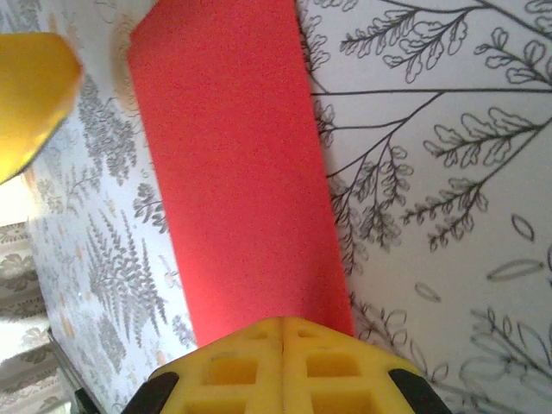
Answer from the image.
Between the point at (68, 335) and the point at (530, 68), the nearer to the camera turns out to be the point at (530, 68).
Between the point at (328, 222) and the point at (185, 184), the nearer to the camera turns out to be the point at (328, 222).
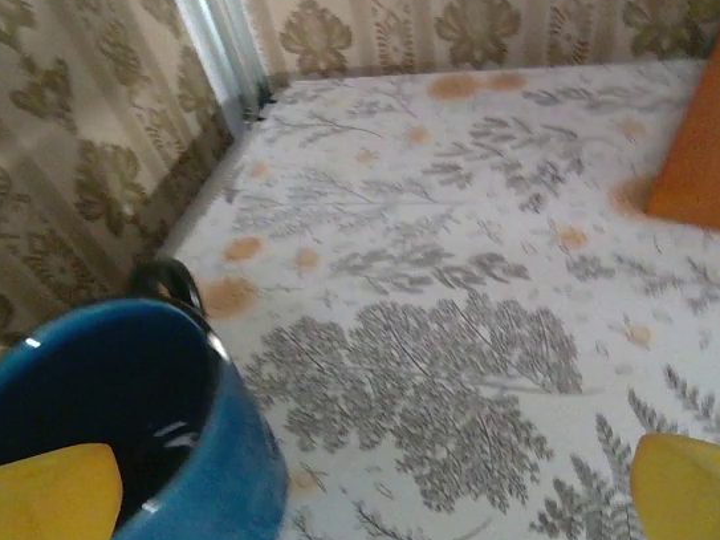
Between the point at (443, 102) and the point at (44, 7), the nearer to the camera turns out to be the point at (44, 7).
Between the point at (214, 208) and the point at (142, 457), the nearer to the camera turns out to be the point at (142, 457).
